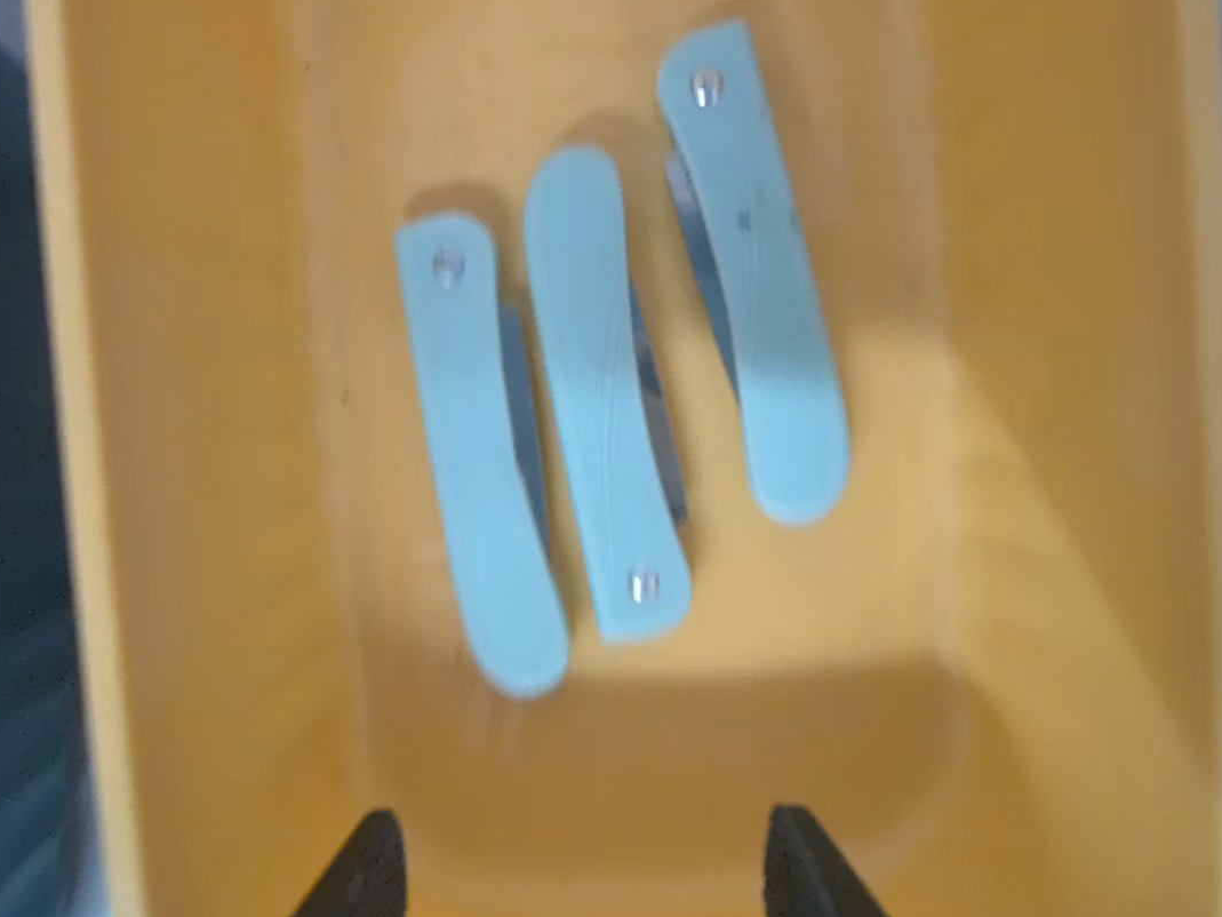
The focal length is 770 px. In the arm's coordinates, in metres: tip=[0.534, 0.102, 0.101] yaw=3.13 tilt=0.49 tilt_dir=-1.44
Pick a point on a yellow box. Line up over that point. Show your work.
Yellow box: at (172, 327)
Going straight down, the gripper lands at: (616, 665)
Offset right in the image ≈ -0.073 m
Offset up in the image ≈ 0.063 m
Image right, in the arm's axes = (cos(yaw), sin(yaw)) = (cos(3.13), sin(3.13)) = (-1.000, 0.012)
Image up, in the arm's axes = (-sin(yaw), cos(yaw)) = (-0.012, -1.000)
Move = offset right × image right + offset up × image up = -0.073 × (-1.000, 0.012) + 0.063 × (-0.012, -1.000) = (0.072, -0.064) m
Goal = tip + move = (0.534, 0.102) + (0.072, -0.064) = (0.606, 0.038) m
Distance to move = √(0.072² + (-0.064)²) = 0.096 m
Lined up already (within 0.02 m)? 0.096 ≥ 0.02, so no
